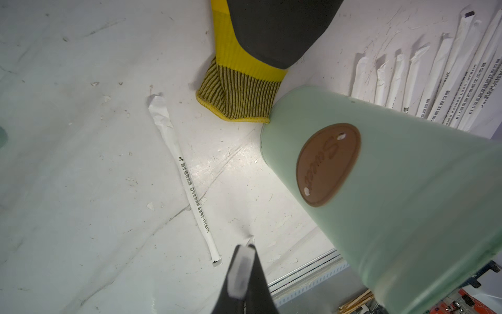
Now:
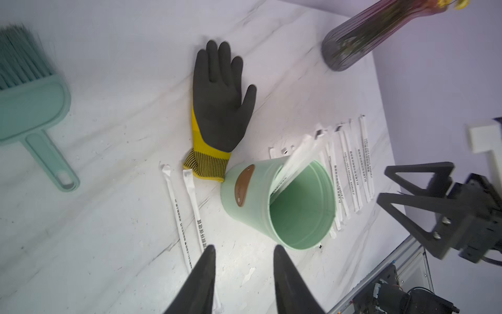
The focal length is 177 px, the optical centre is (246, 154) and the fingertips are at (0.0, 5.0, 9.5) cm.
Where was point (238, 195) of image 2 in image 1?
[304, 182]
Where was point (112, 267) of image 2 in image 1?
[119, 231]
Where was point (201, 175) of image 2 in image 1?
[232, 117]
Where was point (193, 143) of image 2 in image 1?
[215, 45]
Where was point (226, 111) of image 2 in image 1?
out of view
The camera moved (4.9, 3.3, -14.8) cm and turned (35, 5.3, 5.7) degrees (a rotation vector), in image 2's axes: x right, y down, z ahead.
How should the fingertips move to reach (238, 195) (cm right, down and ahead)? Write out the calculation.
Match in image 1: (304, 182)
Lens distortion: small
Corrected for the turn = (304, 182) rotated by (-35, -5.3, -5.7) degrees = (312, 312)
Parallax in y = 312 − 195 = 117 px
Pixels from centre = 312 − 154 = 158 px
Depth = (focal length × move down − pixels from centre × move ahead) ÷ parallax = (177 × 3.3 − 158 × (-14.8)) ÷ 117 = (584.1 − (-2338.4)) ÷ 117 = 2922.5 ÷ 117 = 25.0 cm
Right of the camera ≈ -1.3 cm
Down from the camera ≈ 5.4 cm
Offset = (right, down, depth) − fingertips = (-1.3, 5.4, 25.0) − (0.0, 5.0, 9.5) = (-1.3, 0.4, 15.5) cm
Would closing now pinch that exact spot? no
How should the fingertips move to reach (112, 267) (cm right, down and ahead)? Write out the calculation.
Match in image 1: (119, 231)
Lens distortion: small
Corrected for the turn = (119, 231) rotated by (-35, -5.3, -5.7) degrees = (-15, 511)
Parallax in y = 511 − 267 = 244 px
Pixels from centre = 511 − 154 = 357 px
Depth = (focal length × move down − pixels from centre × move ahead) ÷ parallax = (177 × 3.3 − 357 × (-14.8)) ÷ 244 = (584.1 − (-5283.6)) ÷ 244 = 5867.7 ÷ 244 = 24.0 cm
Right of the camera ≈ -18.3 cm
Down from the camera ≈ 14.4 cm
Offset = (right, down, depth) − fingertips = (-18.3, 14.4, 24.0) − (0.0, 5.0, 9.5) = (-18.3, 9.4, 14.5) cm
Would closing now pinch that exact spot? no
